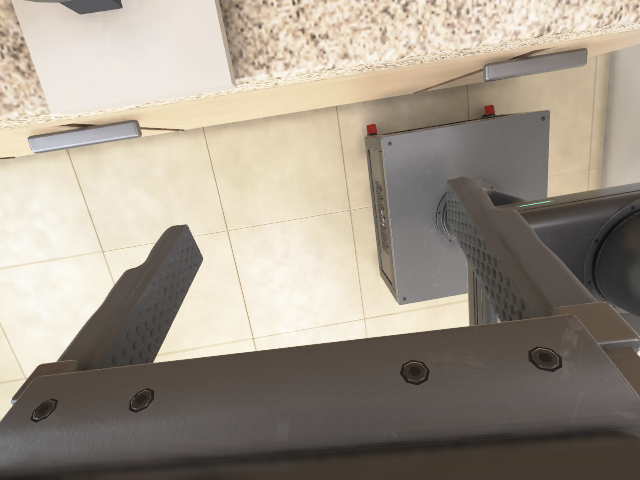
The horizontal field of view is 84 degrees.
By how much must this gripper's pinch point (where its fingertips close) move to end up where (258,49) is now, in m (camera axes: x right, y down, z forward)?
(-0.051, -0.156, 0.152)

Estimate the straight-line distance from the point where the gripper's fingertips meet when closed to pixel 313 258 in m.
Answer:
1.19

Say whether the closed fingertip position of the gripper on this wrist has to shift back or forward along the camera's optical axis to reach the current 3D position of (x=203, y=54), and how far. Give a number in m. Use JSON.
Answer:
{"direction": "forward", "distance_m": 0.115}

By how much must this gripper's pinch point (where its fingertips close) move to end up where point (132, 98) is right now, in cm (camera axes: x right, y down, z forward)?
(-14.3, -10.1, 12.0)

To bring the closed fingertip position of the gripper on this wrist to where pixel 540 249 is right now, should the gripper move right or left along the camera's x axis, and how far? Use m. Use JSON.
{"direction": "right", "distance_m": 0.062}

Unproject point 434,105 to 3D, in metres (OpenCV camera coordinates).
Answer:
(0.391, -0.459, 1.214)

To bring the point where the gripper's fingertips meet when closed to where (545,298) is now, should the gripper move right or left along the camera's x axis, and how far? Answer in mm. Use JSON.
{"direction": "right", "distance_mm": 54}

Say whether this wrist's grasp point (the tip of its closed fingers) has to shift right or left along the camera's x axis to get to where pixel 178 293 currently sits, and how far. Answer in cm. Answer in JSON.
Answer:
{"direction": "left", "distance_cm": 5.3}

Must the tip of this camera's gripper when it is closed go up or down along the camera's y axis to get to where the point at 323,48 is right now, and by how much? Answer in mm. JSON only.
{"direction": "up", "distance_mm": 159}

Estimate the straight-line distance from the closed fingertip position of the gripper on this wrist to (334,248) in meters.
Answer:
1.18

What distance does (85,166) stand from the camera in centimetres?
118.8

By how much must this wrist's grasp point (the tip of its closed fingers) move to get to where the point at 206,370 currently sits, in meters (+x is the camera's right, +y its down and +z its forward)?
(-0.020, 0.033, -0.085)

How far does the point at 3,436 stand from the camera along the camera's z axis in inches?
2.61

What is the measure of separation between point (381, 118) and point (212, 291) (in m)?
0.88

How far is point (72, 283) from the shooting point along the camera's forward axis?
4.259ft

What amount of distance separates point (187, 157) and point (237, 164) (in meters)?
0.17

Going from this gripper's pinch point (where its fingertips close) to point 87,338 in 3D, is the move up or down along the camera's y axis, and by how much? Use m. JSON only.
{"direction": "down", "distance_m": 0.036}

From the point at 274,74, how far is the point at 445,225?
799 mm

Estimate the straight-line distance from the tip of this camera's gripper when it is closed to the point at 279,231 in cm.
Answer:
115.5

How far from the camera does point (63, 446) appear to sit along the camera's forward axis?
2.44 inches
